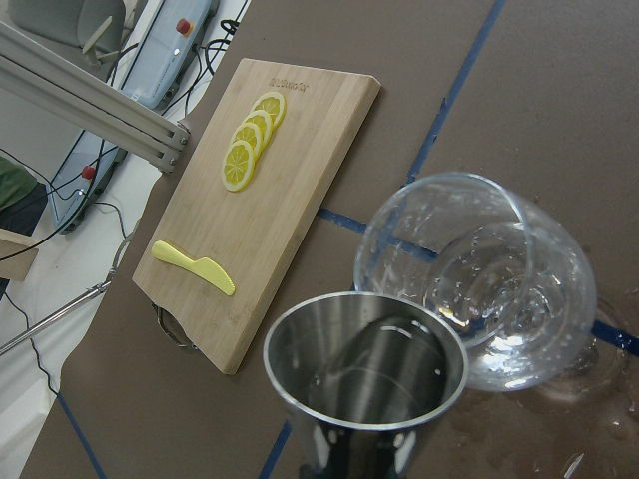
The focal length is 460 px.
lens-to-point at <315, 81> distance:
0.506 m
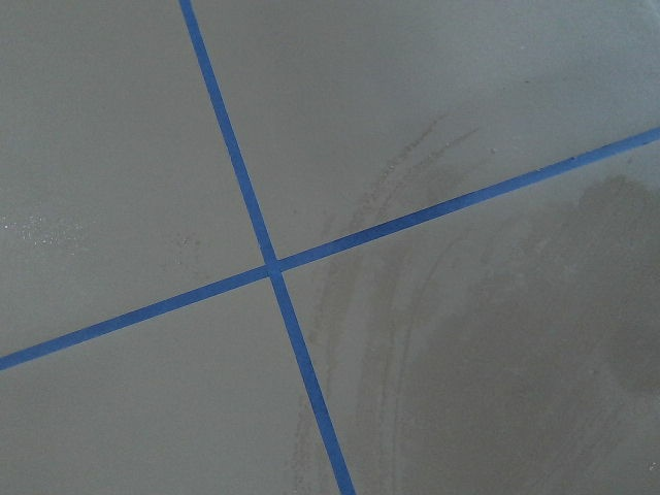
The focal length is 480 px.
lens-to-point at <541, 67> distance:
0.417 m
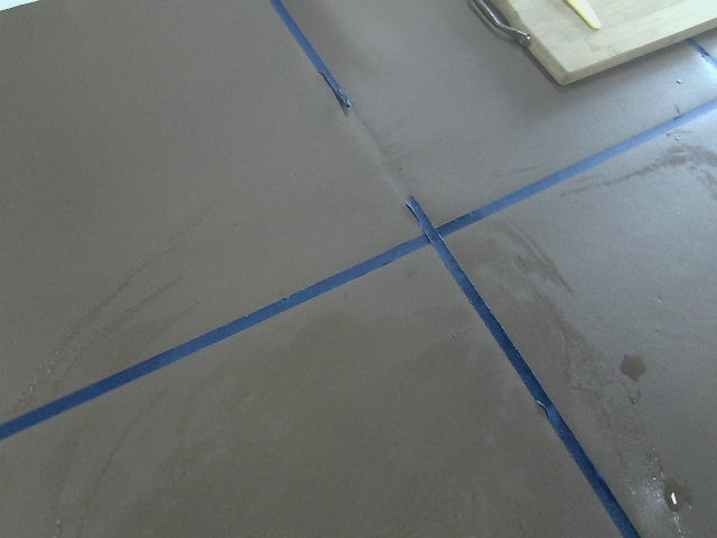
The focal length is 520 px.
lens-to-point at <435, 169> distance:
0.468 m
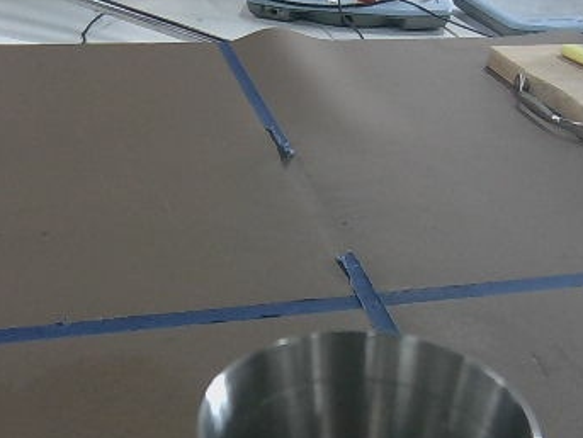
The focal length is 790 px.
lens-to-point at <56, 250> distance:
0.380 m
